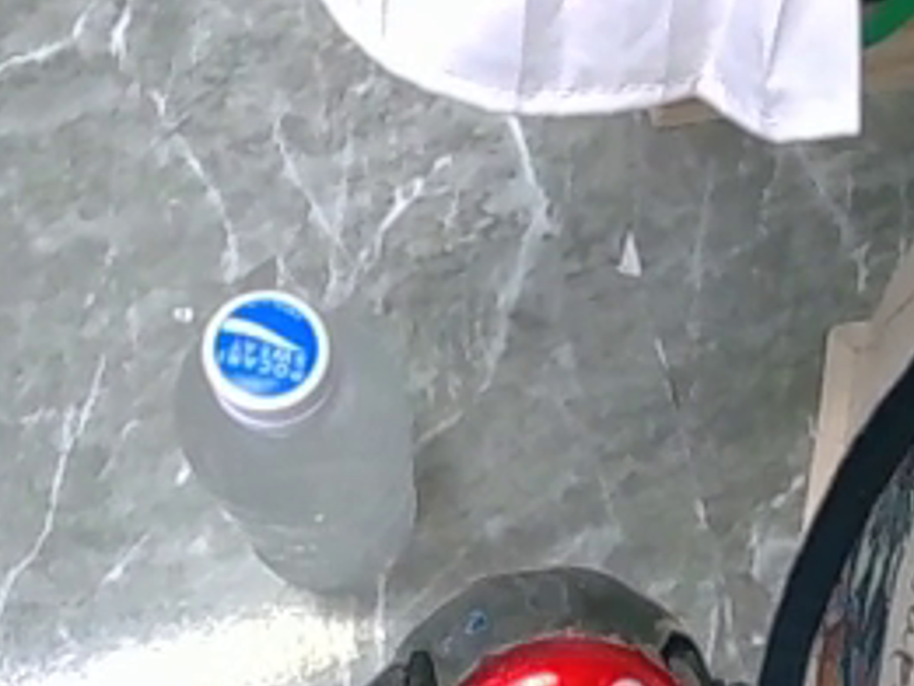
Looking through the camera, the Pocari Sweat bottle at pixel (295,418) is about 33 cm away.
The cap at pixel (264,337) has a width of 3 cm.
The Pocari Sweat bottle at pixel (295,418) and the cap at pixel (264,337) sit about 2 cm from each other.
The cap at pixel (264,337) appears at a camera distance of 33 cm.
